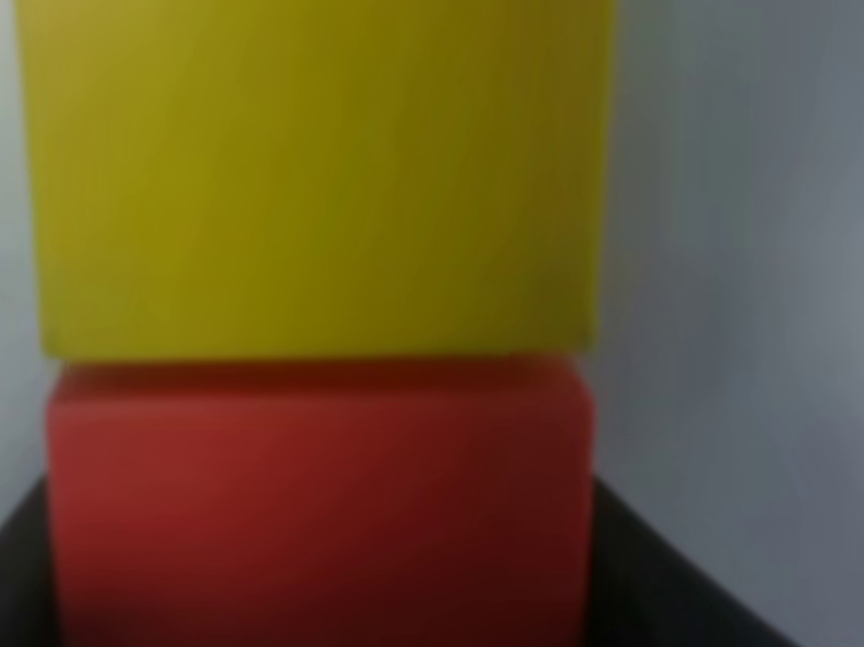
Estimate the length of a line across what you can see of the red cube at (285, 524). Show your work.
Real size ≈ 4.3 cm
Edge pixels: (52, 524), (586, 524)
Size in pixels = 586 − 52 = 534 px
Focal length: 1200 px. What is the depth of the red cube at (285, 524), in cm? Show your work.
Depth = focal length × real size ÷ size in pixels = 1200 × 4.3 ÷ 534 = 9.7 cm
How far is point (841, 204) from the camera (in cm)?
11.9
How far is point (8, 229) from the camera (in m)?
0.116
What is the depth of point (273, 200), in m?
0.090
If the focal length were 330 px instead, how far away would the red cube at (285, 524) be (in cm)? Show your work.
Depth = focal length × real size ÷ size in pixels = 330 × 4.3 ÷ 534 = 2.7 cm
